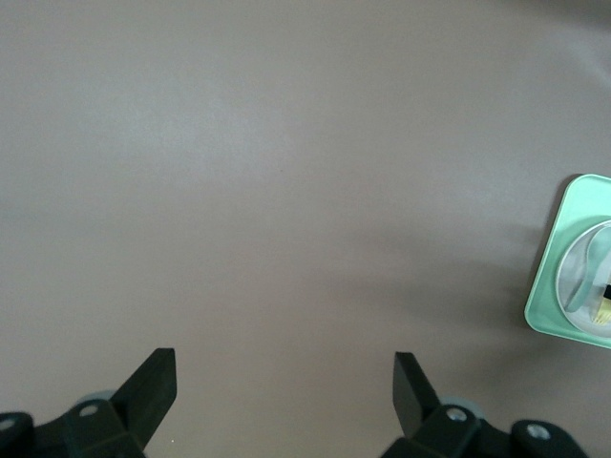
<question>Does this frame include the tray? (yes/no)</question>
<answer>yes</answer>
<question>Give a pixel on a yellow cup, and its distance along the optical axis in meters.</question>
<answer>no yellow cup in this image</answer>
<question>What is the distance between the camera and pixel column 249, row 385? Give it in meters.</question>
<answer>about 0.632 metres</answer>
